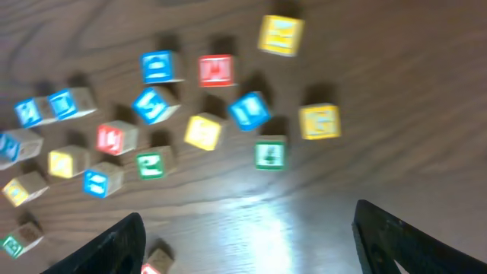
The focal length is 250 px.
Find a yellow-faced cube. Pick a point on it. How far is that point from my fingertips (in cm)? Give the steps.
Where the fingertips would meet: pixel (240, 226), depth ≈ 9.5 cm
Yellow-faced cube: pixel (318, 115), depth ≈ 23.2 cm
Forward = object depth - fingertip depth = 23.2 - 9.5 = 13.7 cm
Right of the fingertips ≈ 7.3 cm
Down from the fingertips ≈ -5.4 cm
Distance = √(forward² + right² + down²) = √(13.7² + 7.3² + (-5.4)²) = 16.4 cm
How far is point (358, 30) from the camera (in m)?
0.24
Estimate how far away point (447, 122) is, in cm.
24.1
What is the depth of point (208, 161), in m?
0.30
